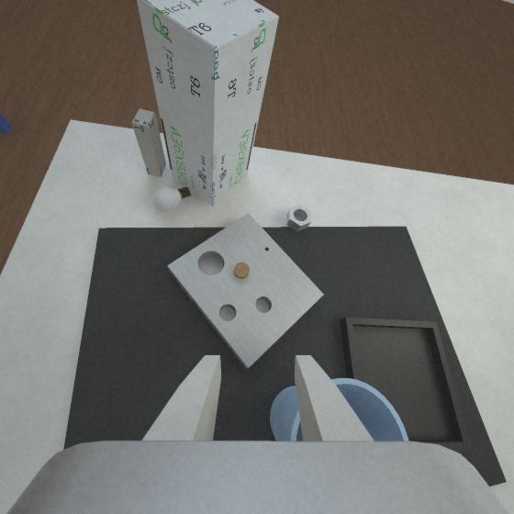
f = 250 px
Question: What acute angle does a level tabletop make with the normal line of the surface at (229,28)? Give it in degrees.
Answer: 90 degrees

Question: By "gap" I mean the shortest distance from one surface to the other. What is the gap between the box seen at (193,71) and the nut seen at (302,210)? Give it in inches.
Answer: 3 in

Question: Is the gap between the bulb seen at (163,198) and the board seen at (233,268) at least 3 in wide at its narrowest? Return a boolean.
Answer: false

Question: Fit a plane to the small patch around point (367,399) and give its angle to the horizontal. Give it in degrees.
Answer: 83 degrees

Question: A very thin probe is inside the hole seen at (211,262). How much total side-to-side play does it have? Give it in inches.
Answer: 1 in

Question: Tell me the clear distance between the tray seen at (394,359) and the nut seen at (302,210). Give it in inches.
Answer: 4 in

